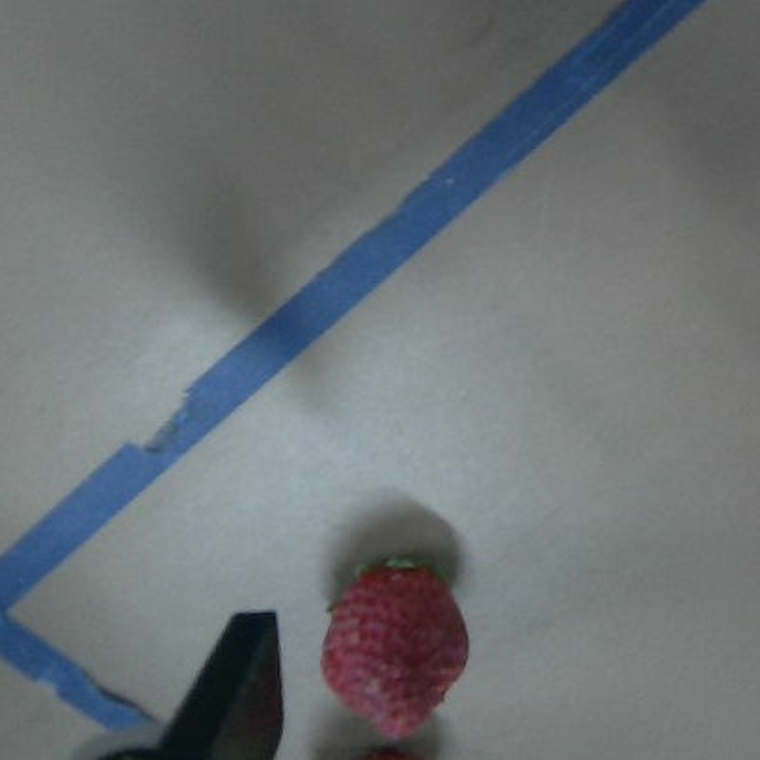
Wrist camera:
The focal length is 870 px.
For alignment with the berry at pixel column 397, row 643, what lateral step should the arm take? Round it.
0.03 m left, roughly.

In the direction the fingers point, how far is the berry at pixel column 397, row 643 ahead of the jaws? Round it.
Roughly 0.01 m ahead of the tips.

